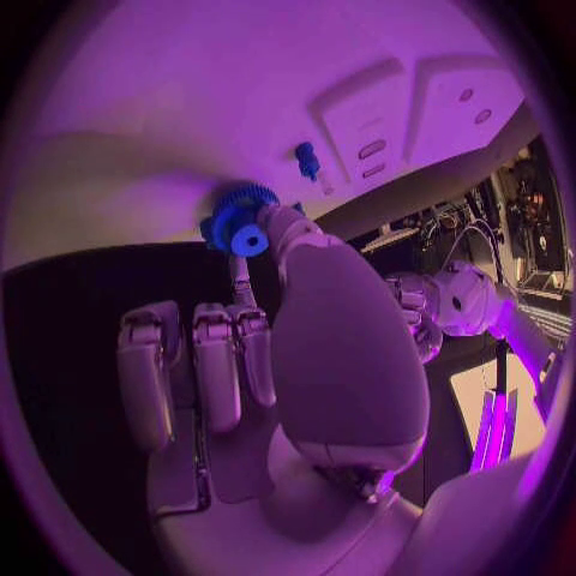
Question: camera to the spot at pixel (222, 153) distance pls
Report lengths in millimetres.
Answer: 77

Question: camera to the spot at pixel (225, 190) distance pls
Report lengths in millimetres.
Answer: 110

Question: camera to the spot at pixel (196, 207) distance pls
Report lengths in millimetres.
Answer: 114

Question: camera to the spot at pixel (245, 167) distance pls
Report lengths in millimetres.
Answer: 96

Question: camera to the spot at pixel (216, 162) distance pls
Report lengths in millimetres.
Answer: 82

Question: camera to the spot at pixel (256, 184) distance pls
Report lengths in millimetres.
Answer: 118

